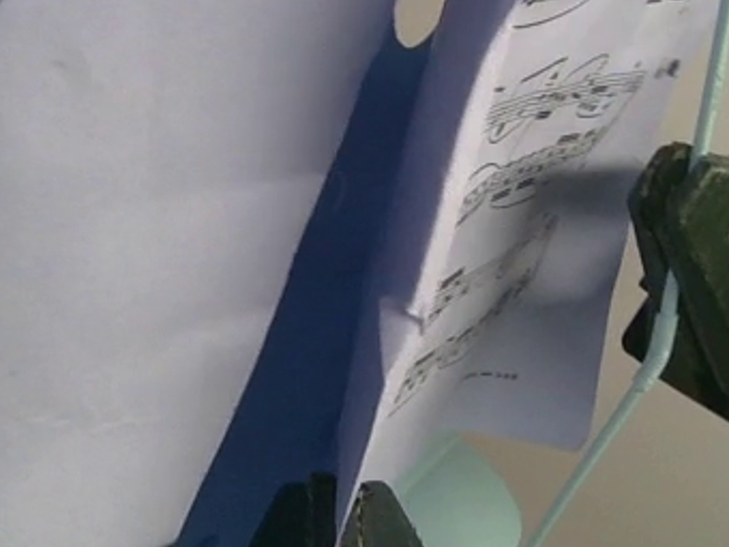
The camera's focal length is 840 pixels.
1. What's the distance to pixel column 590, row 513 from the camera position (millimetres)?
Around 641 millimetres.
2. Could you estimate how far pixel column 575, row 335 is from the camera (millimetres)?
That's 193 millimetres.
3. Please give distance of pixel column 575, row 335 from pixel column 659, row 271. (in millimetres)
About 23 millimetres apart.
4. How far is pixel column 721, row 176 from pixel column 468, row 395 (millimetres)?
It's about 70 millimetres.
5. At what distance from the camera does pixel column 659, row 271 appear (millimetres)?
Somewhere near 183 millimetres.
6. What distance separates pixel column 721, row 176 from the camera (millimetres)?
It's about 168 millimetres away.
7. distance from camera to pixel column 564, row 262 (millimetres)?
It's roughly 188 millimetres from the lens.
